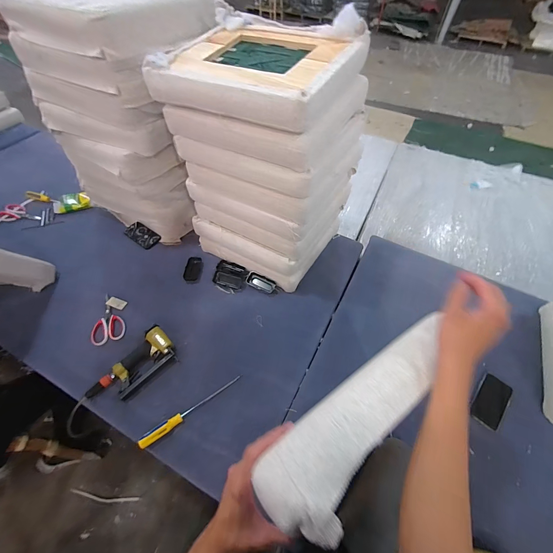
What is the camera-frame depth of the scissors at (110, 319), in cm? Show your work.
Edges: (120, 298), (100, 346)
Physical size parallel to the image plane ≈ 17.9 cm
Size in the image = √((120 − 100)² + (346 − 298)²) = 52 px
Focal length ≈ 280 px
Depth = focal length × physical size / size in the image = 280 × 17.9 / 52 = 96.4 cm
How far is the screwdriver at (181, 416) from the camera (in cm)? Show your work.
Edges: (138, 446), (240, 375)
Physical size parallel to the image plane ≈ 34.8 cm
Size in the image = √((240 − 138)² + (446 − 375)²) = 124 px
Depth = focal length × physical size / size in the image = 280 × 34.8 / 124 = 78.6 cm
